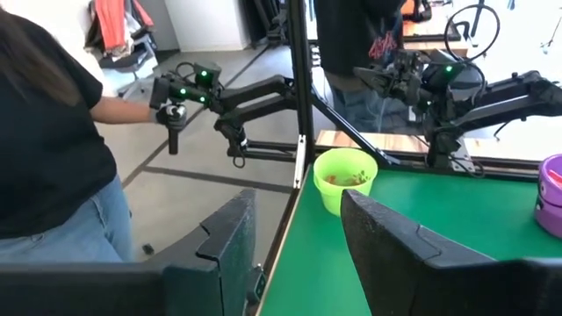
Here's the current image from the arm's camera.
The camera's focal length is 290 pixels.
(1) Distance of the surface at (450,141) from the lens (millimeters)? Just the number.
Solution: 708
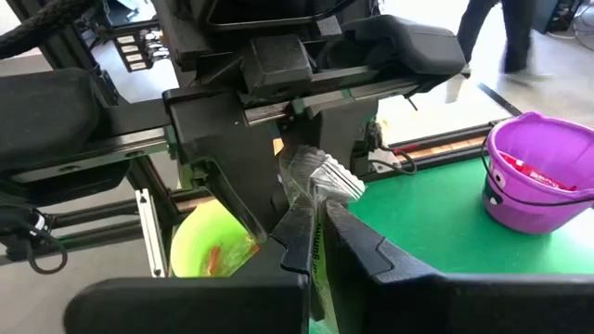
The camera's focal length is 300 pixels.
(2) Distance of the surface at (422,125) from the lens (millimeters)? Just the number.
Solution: 676
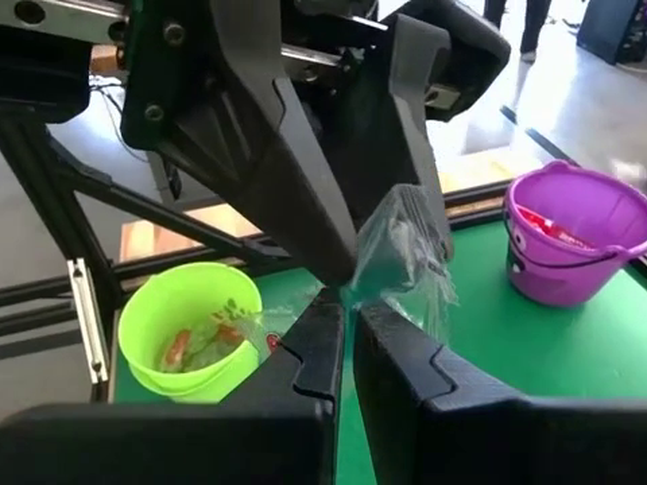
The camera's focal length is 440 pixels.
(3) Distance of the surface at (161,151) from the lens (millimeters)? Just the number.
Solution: 128
